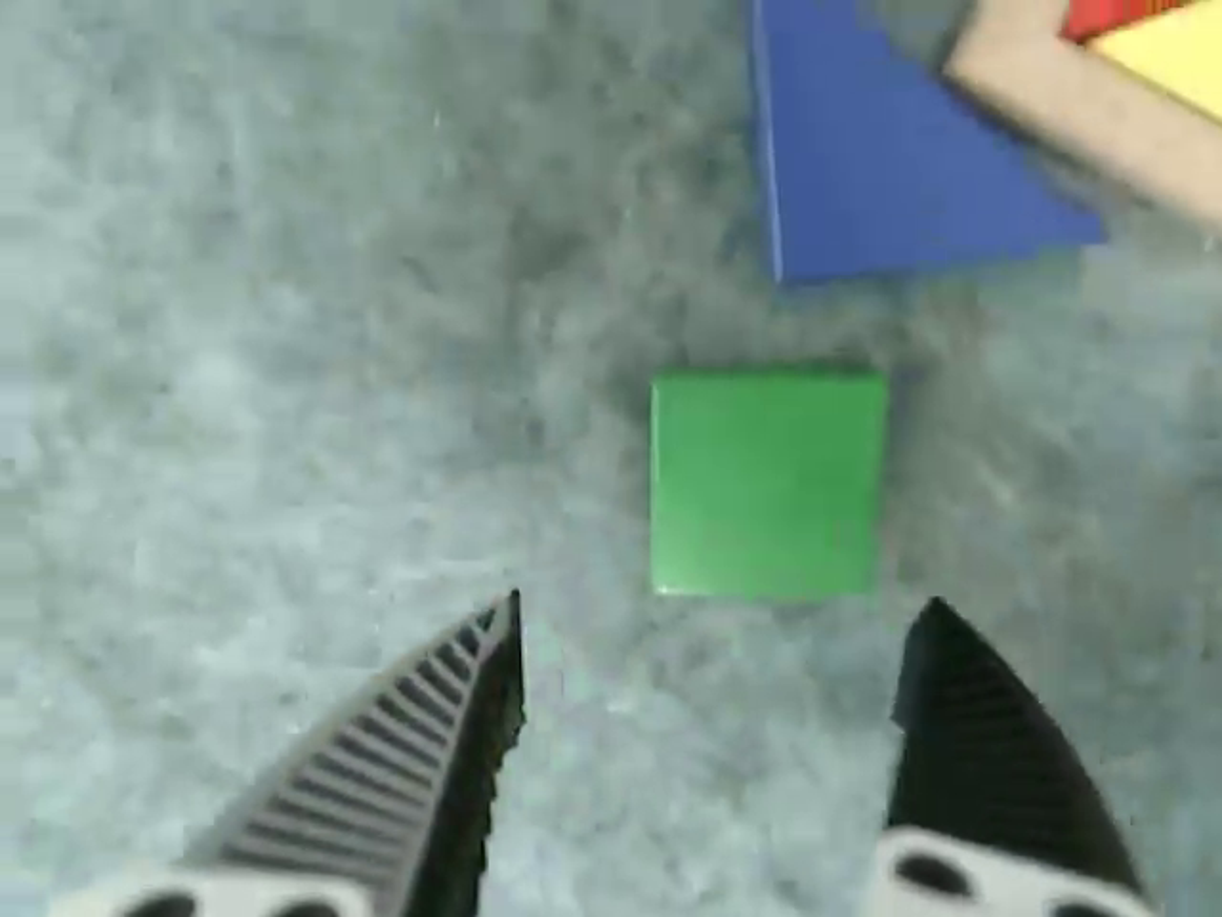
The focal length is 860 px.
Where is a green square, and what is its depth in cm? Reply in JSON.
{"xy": [766, 469], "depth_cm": 11.8}
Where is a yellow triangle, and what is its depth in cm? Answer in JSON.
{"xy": [1173, 48], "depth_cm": 10.0}
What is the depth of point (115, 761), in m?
0.150
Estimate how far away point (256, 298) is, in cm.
11.6
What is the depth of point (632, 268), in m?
0.114
